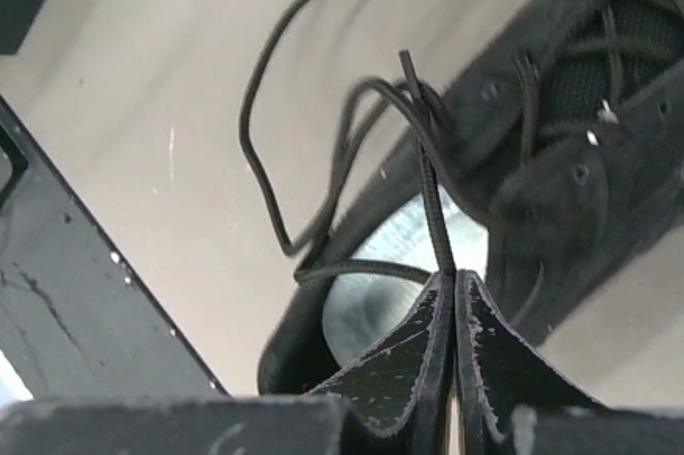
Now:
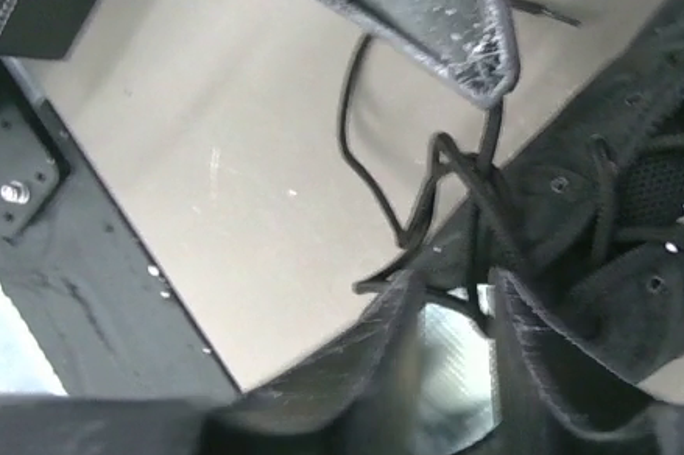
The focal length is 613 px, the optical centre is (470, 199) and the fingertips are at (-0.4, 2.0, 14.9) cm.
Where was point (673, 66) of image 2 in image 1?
out of view
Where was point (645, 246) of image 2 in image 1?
[568, 140]
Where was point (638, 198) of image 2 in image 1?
[561, 100]
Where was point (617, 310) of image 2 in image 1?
[546, 201]
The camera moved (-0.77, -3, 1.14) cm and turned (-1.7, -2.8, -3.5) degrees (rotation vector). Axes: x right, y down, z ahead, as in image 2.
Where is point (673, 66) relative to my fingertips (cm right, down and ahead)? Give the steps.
In image 1: out of view, so can't triangulate
Depth by eye ≈ 15.7 cm
Right of the camera = (x - centre x) × depth / focal length = (673 - 470) × 15.7 / 613 = 5.2 cm
Down from the camera = (y - centre y) × depth / focal length = (66 - 199) × 15.7 / 613 = -3.4 cm
From the fingertips = (right, down, depth) - fingertips = (5.2, -3.4, 15.7) - (-0.4, 2.0, 14.9) = (5.6, -5.4, 0.8) cm
Between the fingers? no
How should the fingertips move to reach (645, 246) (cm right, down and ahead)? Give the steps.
In image 1: (568, 140)
Lens distortion: small
Corrected for the turn = (568, 140) rotated by (1.7, 2.8, 3.5) degrees = (603, 128)
Parallax in y = 128 - 246 = -118 px
Pixels from centre = 128 - 199 = -71 px
Depth = (focal length × move down - pixels from centre × move ahead) / parallax = (613 × (-3) - (-71) × 1.14) / (-118) = (-1839 - (-80.94)) / (-118) = -1758.06 / (-118) = 14.9 cm
Right of the camera = (x - centre x) × depth / focal length = (645 - 470) × 14.9 / 613 = 4.3 cm
Down from the camera = (y - centre y) × depth / focal length = (246 - 199) × 14.9 / 613 = 1.1 cm
From the fingertips = (right, down, depth) - fingertips = (4.3, 1.1, 14.9) - (-0.4, 2.0, 14.9) = (4.7, -0.9, 0.0) cm
Between the fingers? maybe
